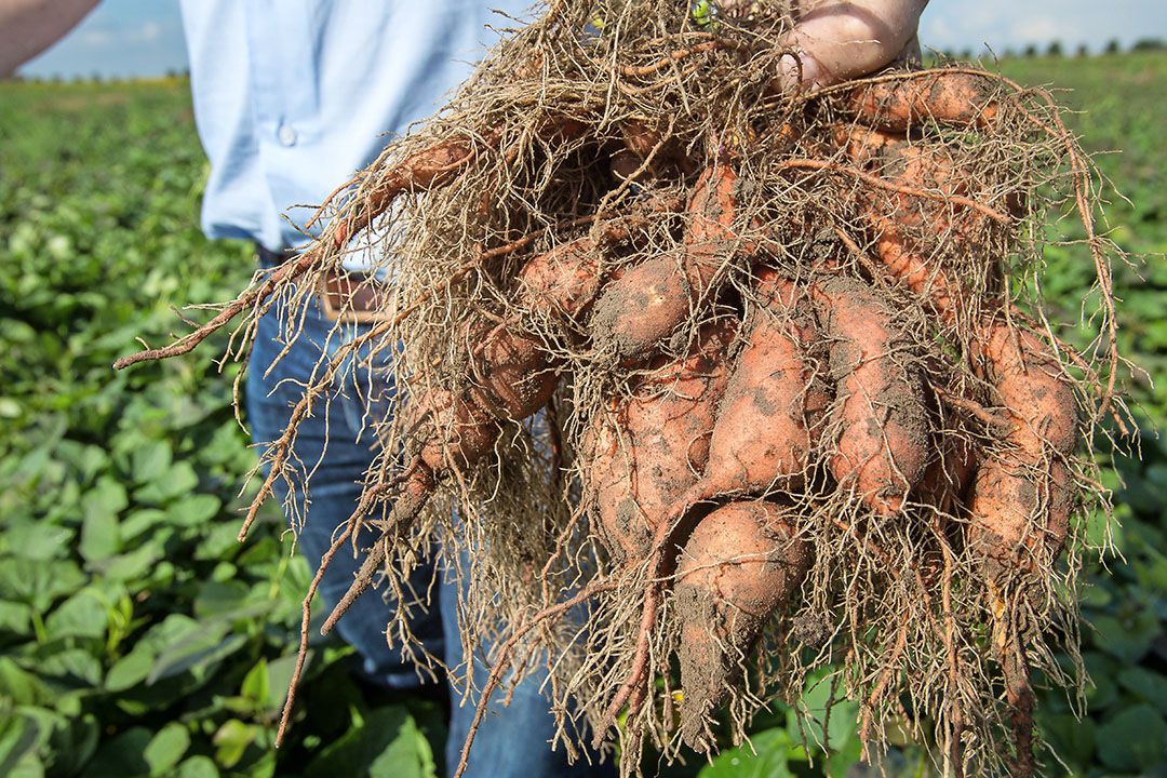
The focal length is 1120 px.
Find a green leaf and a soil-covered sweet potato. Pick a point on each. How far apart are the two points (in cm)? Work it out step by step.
Green leaf: at (196, 652), depth ≈ 101.3 cm
Soil-covered sweet potato: at (729, 598), depth ≈ 60.6 cm
Difference in the image plane ≈ 44.9 cm
Depth difference = 101.3 − 60.6 = 40.7 cm
Total distance = √(difference in the image plane² + depth difference²) = √(44.9² + 40.7²) = 60.6 cm
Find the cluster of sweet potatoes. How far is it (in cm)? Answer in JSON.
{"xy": [714, 373], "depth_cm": 65.7}
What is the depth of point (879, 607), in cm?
64.2
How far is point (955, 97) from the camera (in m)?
0.657
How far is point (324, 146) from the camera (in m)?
0.822
